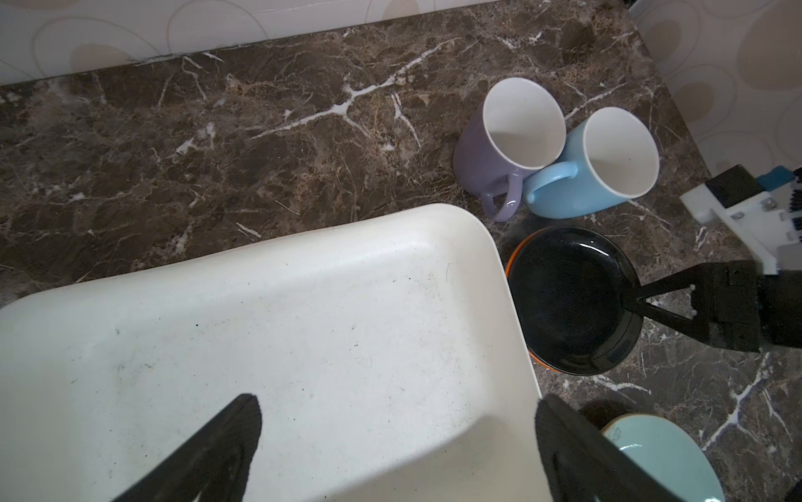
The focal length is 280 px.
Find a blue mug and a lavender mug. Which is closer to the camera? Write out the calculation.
Blue mug: pixel (600, 157), depth ≈ 30.6 cm
Lavender mug: pixel (491, 168), depth ≈ 26.9 cm
Depths: 26.9 < 30.6
Closer: lavender mug
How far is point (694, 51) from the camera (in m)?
0.448
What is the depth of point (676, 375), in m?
0.349
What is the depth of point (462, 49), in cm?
36.9
